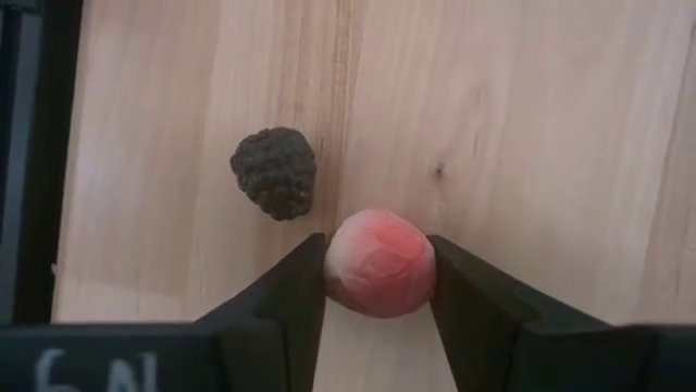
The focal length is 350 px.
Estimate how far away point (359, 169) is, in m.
0.108
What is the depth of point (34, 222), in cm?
11.5
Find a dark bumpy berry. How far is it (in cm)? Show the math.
Position in the image: (276, 172)
Opposite edges: (260, 130), (295, 218)
Size in pixels = sqrt((295 - 260)^2 + (218 - 130)^2) = 95 px
Physical size: about 2.6 cm
Distance = focal length * physical size / size in pixels = 350 * 2.6 / 95 = 9.6 cm
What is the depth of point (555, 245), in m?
0.104
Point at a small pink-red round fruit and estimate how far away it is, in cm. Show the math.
Position in the image: (380, 264)
Opposite edges: (324, 263), (435, 263)
Size in pixels = 435 - 324 = 111 px
Physical size: about 2.8 cm
Distance = focal length * physical size / size in pixels = 350 * 2.8 / 111 = 8.8 cm
